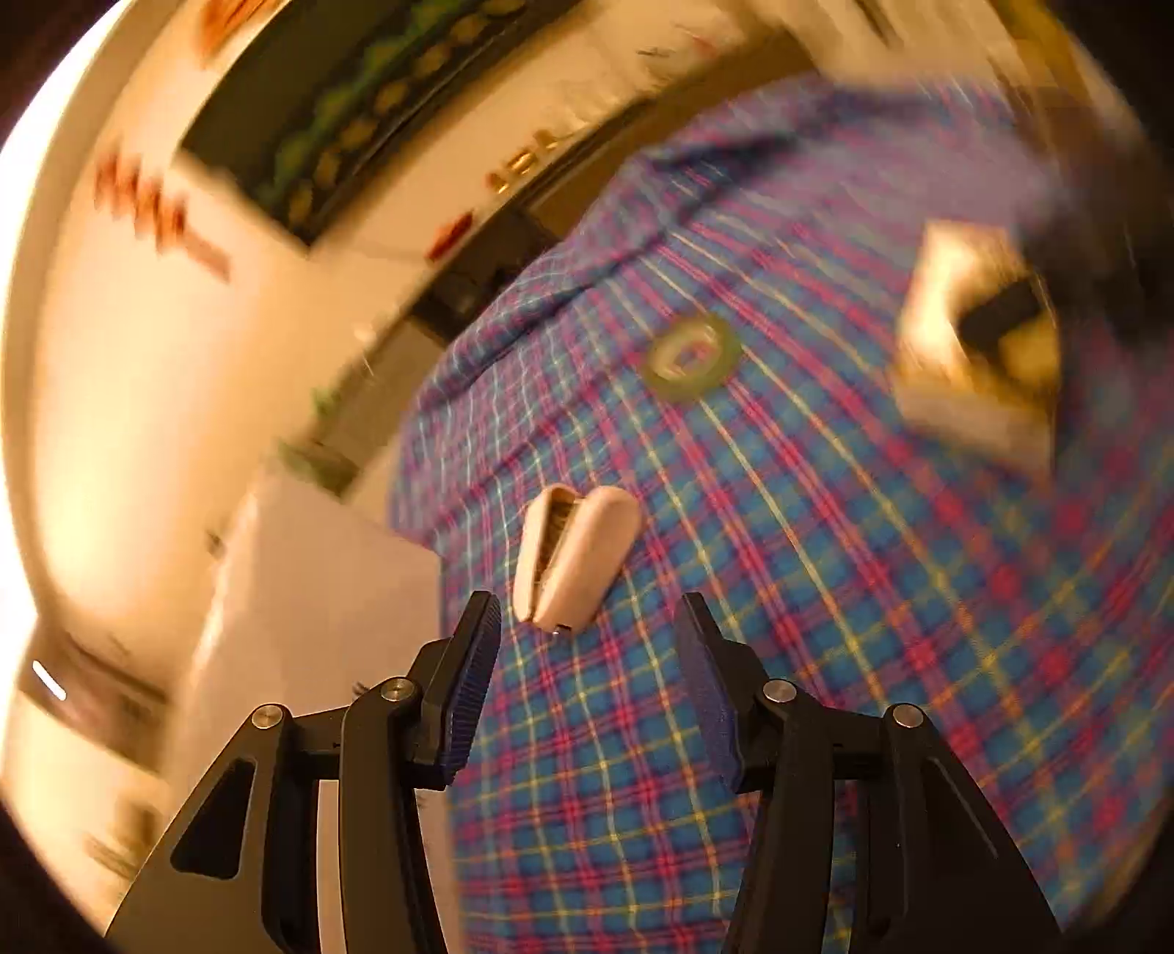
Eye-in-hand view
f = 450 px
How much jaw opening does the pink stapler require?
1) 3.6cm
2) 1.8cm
1
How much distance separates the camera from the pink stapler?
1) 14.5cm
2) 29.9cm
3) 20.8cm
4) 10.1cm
1
